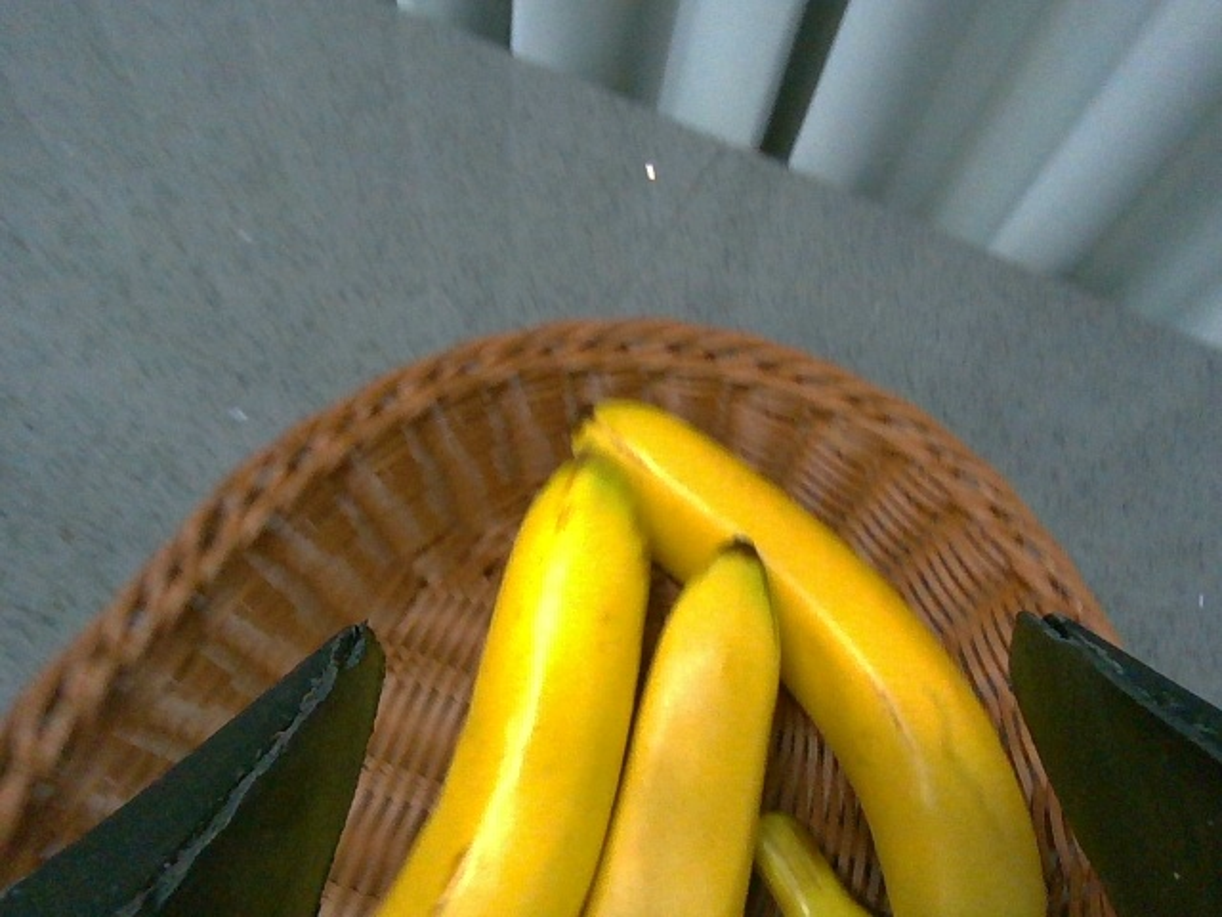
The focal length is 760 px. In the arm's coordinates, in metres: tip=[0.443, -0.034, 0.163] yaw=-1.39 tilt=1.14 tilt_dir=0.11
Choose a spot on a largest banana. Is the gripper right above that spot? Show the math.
Largest banana: pixel (510, 839)
Where the gripper would land: (595, 774)
Error right in the image ≈ -0.017 m
Error up in the image ≈ -0.014 m
Image right, in the arm's axes = (cos(yaw), sin(yaw)) = (cos(-1.39), sin(-1.39)) = (0.180, -0.984)
Image up, in the arm's axes = (-sin(yaw), cos(yaw)) = (0.984, 0.180)
Move = error right × image right + error up × image up = -0.017 × (0.180, -0.984) + (-0.014) × (0.984, 0.180) = (-0.017, 0.014) m
New position = tip + move = (0.443, -0.034) + (-0.017, 0.014) = (0.426, -0.020) m
Length of the move = √((-0.017)² + 0.014²) = 0.022 m
Lined up (within 0.02 m)? 0.022 ≥ 0.02, so no
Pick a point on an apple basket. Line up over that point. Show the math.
Apple basket: pixel (379, 514)
Where the gripper would land: (595, 774)
Error right in the image ≈ -0.061 m
Error up in the image ≈ 0.077 m
Image right, in the arm's axes = (cos(yaw), sin(yaw)) = (cos(-1.39), sin(-1.39)) = (0.180, -0.984)
Image up, in the arm's axes = (-sin(yaw), cos(yaw)) = (0.984, 0.180)
Move = error right × image right + error up × image up = -0.061 × (0.180, -0.984) + 0.077 × (0.984, 0.180) = (0.065, 0.074) m
New position = tip + move = (0.443, -0.034) + (0.065, 0.074) = (0.508, 0.040) m
Length of the move = √(0.065² + 0.074²) = 0.098 m
Already lined up (within 0.02 m)? 0.098 ≥ 0.02, so no
